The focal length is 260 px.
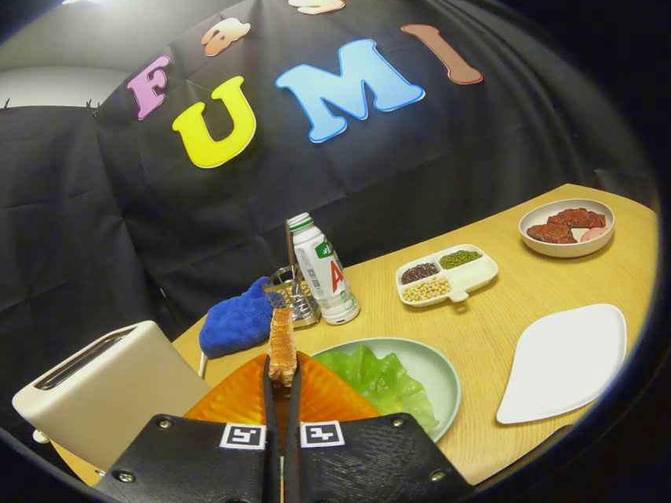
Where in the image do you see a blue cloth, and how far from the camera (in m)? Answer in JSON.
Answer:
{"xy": [237, 326], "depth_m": 0.406}

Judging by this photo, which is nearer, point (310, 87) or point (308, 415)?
point (308, 415)

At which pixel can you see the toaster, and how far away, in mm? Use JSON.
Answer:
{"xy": [111, 396], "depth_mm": 107}

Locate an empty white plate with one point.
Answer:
(564,362)

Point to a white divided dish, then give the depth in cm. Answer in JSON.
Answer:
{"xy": [478, 274], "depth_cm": 36.4}

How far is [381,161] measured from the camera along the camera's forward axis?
0.65 meters

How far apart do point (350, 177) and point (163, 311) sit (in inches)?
38.78

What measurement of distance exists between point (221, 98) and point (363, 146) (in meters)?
0.51

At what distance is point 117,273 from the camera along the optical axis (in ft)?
2.47

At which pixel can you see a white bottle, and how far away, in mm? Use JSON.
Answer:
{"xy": [325, 270], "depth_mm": 390}

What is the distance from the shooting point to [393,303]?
41.9 cm

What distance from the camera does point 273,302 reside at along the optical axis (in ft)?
1.46

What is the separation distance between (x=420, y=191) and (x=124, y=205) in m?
1.14

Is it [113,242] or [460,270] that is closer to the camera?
[460,270]

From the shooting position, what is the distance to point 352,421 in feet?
0.22

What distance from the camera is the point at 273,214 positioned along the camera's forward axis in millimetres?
750

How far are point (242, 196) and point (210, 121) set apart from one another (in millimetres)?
334

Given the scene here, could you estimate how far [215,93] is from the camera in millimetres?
655

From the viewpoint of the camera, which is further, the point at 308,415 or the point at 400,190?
the point at 400,190

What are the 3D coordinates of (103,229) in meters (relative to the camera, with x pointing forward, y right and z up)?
(0.732, -0.926, 0.111)

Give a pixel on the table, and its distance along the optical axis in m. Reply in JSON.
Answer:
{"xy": [482, 337], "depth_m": 0.245}

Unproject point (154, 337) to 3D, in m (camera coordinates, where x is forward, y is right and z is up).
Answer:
(0.190, -0.169, -0.097)

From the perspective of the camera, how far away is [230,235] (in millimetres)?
795
